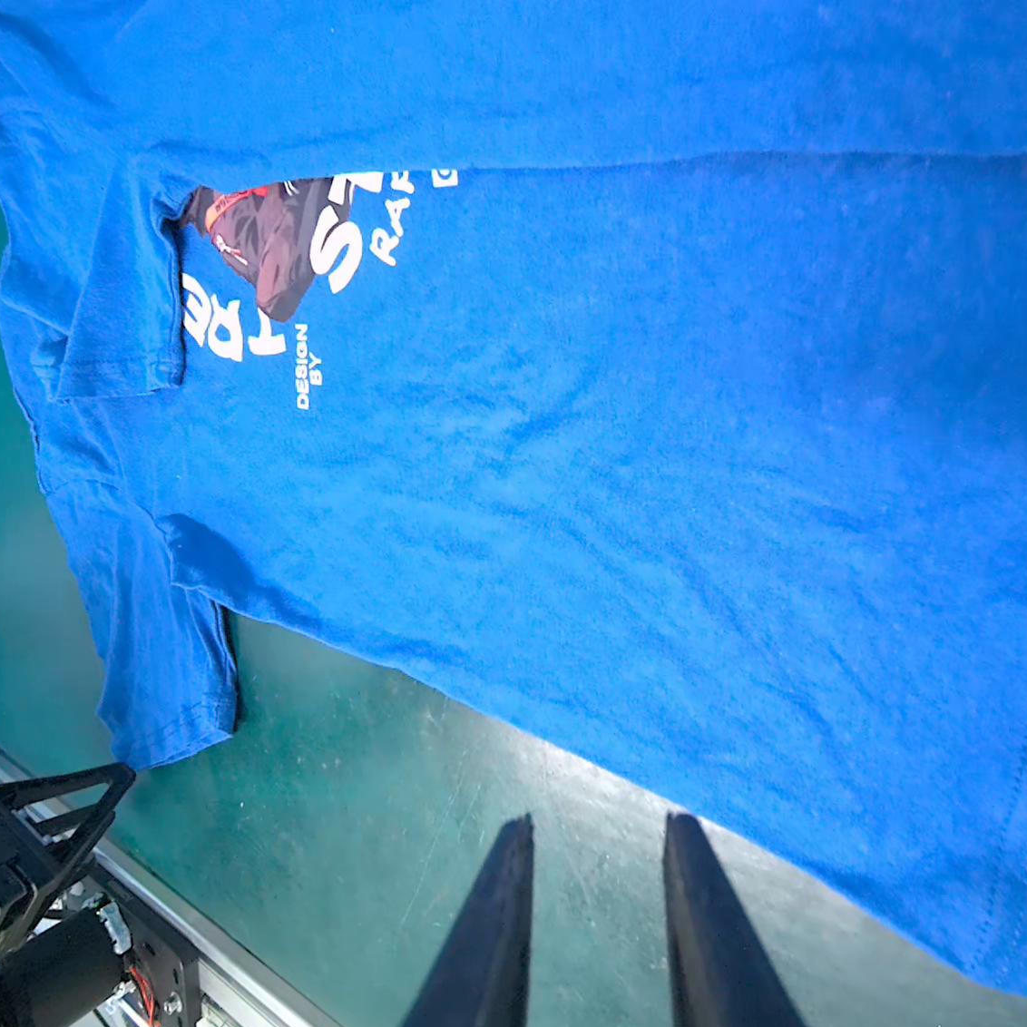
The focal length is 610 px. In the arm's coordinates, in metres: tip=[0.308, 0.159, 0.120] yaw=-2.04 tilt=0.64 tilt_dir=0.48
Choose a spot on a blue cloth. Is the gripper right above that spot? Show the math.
Blue cloth: at (722, 455)
Going straight down, the gripper lands at: (762, 653)
Offset right in the picture ≈ -0.014 m
Offset up in the picture ≈ 0.056 m
Picture right, in the arm's axes = (cos(yaw), sin(yaw)) = (cos(-2.04), sin(-2.04)) = (-0.452, -0.892)
Picture up, in the arm's axes = (-sin(yaw), cos(yaw)) = (0.892, -0.452)
Move = offset right * picture right + offset up * picture up = -0.014 * (-0.452, -0.892) + 0.056 * (0.892, -0.452) = (0.056, -0.013) m
New position = tip + move = (0.308, 0.159) + (0.056, -0.013) = (0.364, 0.146) m
Distance to move = sqrt(0.056^2 + (-0.013)^2) = 0.057 m
Lined up (within 0.02 m)? 0.057 >= 0.02, so no
